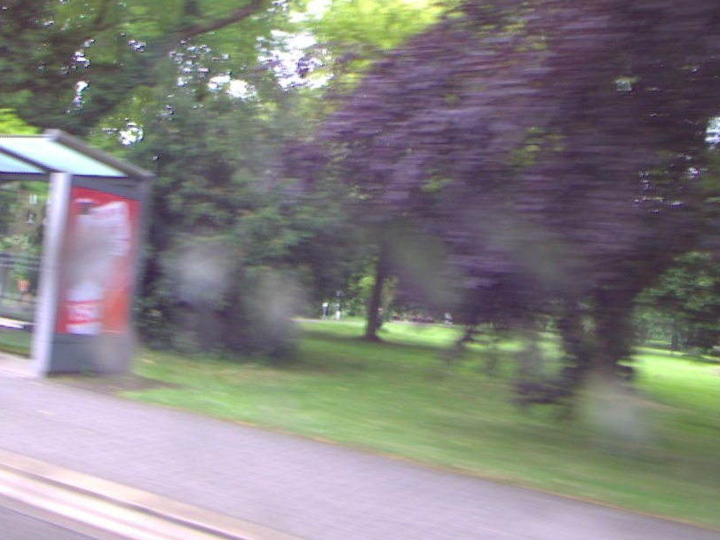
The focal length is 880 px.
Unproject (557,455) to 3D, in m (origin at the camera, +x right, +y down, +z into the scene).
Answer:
(2.05, 1.86, 9.18)

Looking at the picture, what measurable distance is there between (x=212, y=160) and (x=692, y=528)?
406 inches

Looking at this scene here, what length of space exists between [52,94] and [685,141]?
43.0ft

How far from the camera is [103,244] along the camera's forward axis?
10795mm

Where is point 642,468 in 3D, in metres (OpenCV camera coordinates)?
(2.91, 1.98, 9.17)

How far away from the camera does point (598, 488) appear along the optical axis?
298 inches

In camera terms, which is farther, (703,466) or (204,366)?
(204,366)

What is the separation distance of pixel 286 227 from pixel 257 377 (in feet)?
8.31

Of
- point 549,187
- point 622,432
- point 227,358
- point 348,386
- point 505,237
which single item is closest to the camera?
point 549,187

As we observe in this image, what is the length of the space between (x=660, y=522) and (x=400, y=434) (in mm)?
3052

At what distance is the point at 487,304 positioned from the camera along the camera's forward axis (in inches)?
329

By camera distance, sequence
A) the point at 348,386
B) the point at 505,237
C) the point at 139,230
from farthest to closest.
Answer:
1. the point at 348,386
2. the point at 139,230
3. the point at 505,237

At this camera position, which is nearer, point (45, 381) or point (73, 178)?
point (45, 381)

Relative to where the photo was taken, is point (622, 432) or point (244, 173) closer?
point (622, 432)

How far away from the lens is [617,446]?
11194 mm

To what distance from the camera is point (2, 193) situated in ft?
45.0

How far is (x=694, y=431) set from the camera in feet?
47.6

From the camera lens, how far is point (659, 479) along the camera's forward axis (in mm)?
8478

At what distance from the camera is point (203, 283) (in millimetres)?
14714

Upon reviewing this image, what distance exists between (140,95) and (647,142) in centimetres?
1548

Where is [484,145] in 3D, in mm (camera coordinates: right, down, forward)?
(1121, -1091, 8144)

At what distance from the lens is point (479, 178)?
815cm

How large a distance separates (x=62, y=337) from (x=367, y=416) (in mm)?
3776
